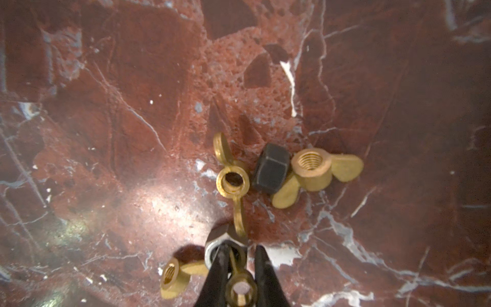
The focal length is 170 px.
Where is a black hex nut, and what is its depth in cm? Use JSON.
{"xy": [273, 162], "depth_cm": 7.7}
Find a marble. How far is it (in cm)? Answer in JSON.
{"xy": [126, 79], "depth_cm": 9.6}
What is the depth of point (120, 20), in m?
0.092
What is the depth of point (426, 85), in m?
0.085
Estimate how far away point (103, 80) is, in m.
0.097
